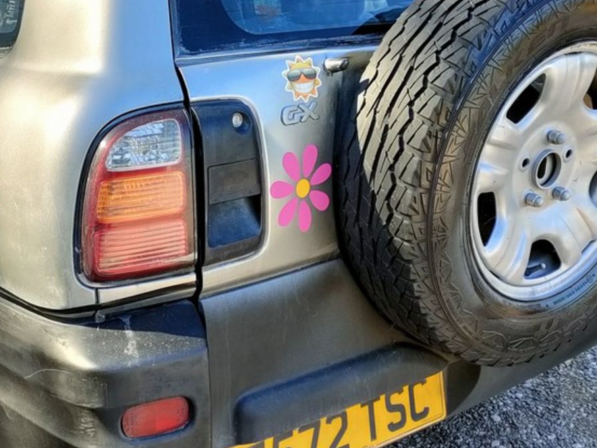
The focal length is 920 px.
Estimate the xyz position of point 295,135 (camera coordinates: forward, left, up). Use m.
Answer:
(1.76, 0.01, 0.17)

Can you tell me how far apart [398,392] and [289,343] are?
1.02ft

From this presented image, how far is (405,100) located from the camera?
5.58 ft

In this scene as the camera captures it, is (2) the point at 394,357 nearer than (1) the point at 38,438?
No

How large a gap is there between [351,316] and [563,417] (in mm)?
1397

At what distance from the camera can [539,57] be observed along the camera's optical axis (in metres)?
1.80

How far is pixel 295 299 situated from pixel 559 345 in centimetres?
65

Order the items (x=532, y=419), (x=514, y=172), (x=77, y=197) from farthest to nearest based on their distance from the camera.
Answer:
(x=532, y=419) → (x=514, y=172) → (x=77, y=197)

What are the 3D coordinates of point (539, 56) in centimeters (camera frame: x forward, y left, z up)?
(180, -46, 33)

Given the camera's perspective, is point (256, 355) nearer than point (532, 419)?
Yes

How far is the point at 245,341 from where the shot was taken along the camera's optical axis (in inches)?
69.1

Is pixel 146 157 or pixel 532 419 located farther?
pixel 532 419

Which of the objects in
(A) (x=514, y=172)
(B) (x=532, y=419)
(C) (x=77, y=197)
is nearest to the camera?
(C) (x=77, y=197)

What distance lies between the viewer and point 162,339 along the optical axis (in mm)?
1629

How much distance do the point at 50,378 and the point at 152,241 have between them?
30cm

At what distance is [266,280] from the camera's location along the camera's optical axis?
1.78 meters

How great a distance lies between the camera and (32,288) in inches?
64.4

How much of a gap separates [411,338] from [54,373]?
0.75 m

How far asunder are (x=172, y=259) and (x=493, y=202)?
720mm

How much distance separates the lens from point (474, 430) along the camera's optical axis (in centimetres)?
294

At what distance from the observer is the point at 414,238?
1722 millimetres

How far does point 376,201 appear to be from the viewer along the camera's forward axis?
1745mm

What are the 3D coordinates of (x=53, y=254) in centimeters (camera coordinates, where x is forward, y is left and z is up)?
(159, 43, -5)
